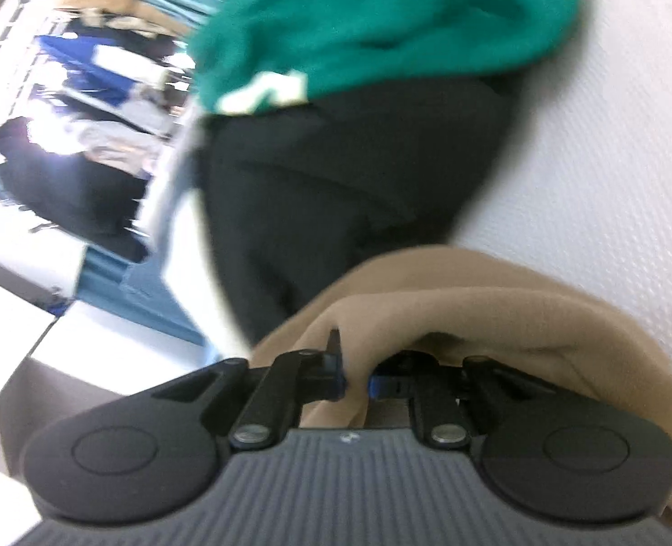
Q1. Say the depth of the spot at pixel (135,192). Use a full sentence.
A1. The distance between the lens and the spot at pixel (135,192) is 118.4 cm.

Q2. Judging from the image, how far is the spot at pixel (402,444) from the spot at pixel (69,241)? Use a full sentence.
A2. Measured point to point, the spot at pixel (402,444) and the spot at pixel (69,241) are 237.8 cm apart.

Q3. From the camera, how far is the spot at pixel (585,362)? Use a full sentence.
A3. The depth of the spot at pixel (585,362) is 6.9 cm.

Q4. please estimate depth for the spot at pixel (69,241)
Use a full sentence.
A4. The distance between the camera and the spot at pixel (69,241) comes out to 166.7 cm.

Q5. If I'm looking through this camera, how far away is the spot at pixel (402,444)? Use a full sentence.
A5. In camera coordinates, the spot at pixel (402,444) has a depth of 5.7 cm.

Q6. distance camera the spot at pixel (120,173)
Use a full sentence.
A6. The depth of the spot at pixel (120,173) is 106.4 cm.

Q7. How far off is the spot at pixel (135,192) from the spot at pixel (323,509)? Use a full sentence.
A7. The spot at pixel (135,192) lies at a distance from the spot at pixel (323,509) of about 145.2 cm.

